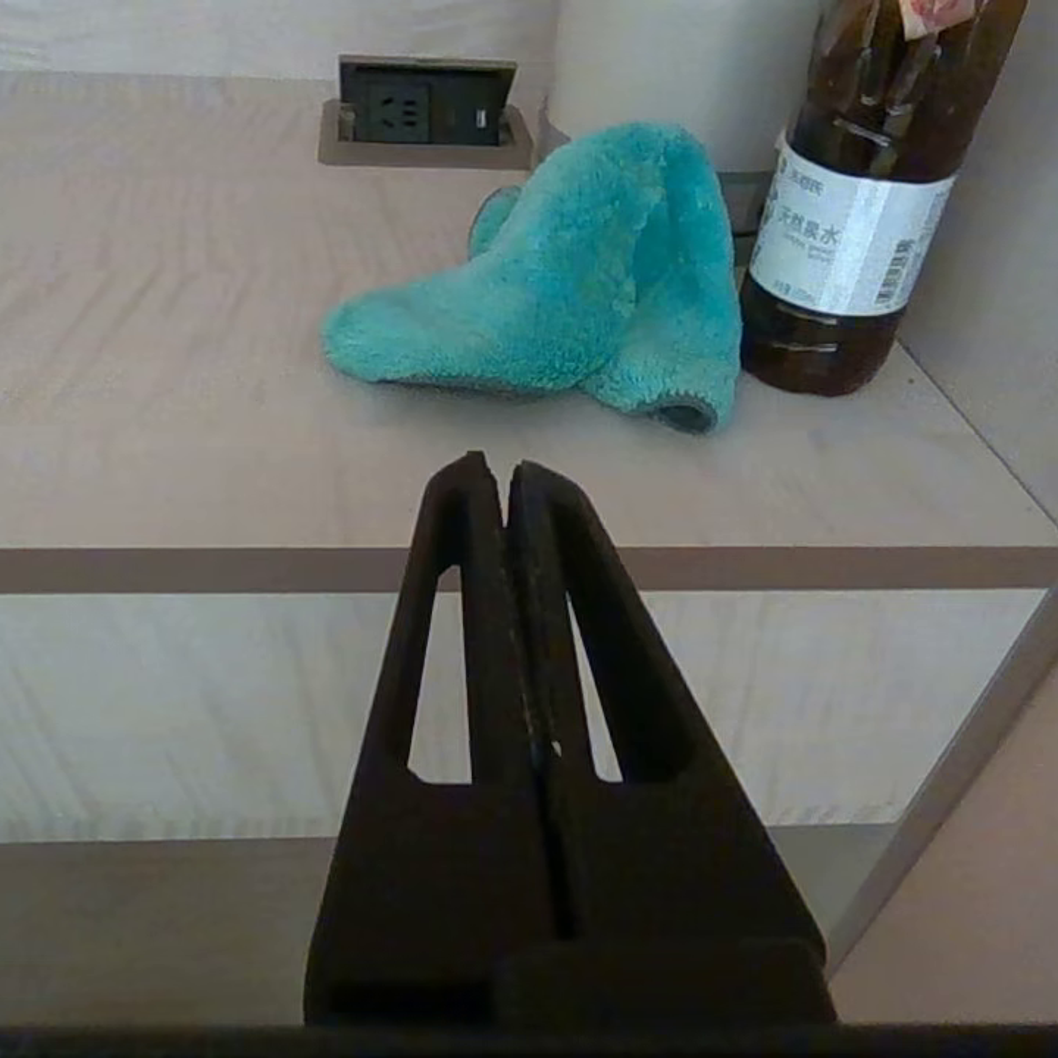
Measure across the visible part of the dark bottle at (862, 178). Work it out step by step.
Real span ~ 6.0 cm
Endpoints: (782, 146), (940, 209)
Span in pixels = sqrt((940 - 782)**2 + (209 - 146)**2) = 170 px
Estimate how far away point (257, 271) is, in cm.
46.3
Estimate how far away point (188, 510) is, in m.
0.323
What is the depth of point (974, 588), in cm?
33.4
